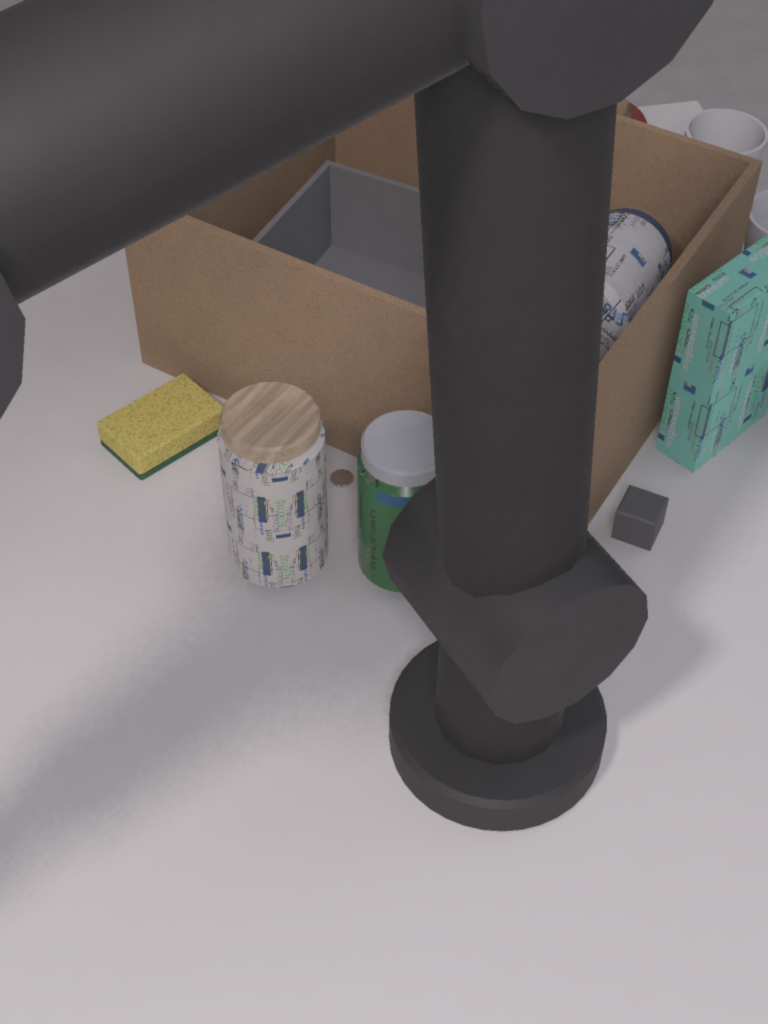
Measured from the camera, the spot at column 177, row 22 is 45.1 cm away.
Between the jar seen at column 274, row 483 and the coin seen at column 342, row 478, the one lying at greater depth is the coin.
The distance from the camera to the box seen at column 719, row 361 comes out to 105.3 cm.
